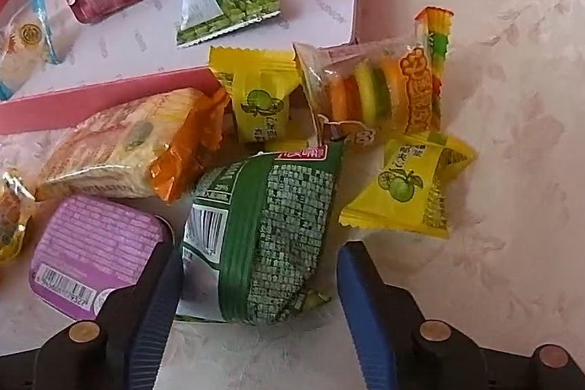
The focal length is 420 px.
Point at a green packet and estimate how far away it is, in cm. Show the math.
Pixel: (258, 217)
Edges: (251, 322), (266, 153)
Apparent span = sqrt((266 - 251)^2 + (322 - 153)^2) = 170 px
Actual span: about 5.0 cm
Distance = focal length * actual span / apparent span = 420 * 5.0 / 170 = 12.4 cm
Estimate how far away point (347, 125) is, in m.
0.129
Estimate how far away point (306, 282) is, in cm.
11.2
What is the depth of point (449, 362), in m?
0.064
